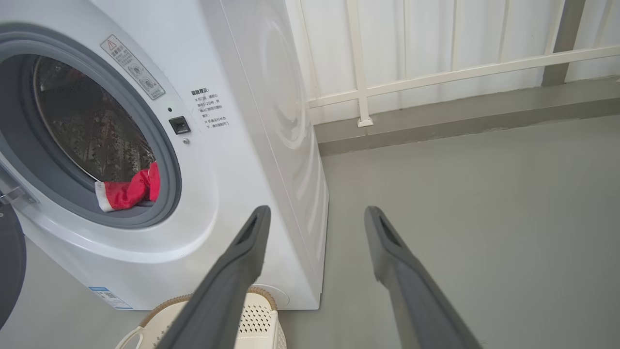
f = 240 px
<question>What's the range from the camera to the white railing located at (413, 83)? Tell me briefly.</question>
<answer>1060 millimetres from the camera.</answer>
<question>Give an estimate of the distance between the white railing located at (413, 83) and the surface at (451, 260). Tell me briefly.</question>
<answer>It's about 802 millimetres.</answer>
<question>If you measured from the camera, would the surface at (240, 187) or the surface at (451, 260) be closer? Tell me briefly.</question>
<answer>The surface at (240, 187) is closer.</answer>
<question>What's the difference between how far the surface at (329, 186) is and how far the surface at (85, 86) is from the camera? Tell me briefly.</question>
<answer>It's 381 millimetres deeper.</answer>
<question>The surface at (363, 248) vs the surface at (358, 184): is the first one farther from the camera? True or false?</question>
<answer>False.</answer>
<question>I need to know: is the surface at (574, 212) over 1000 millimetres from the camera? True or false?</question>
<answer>False.</answer>
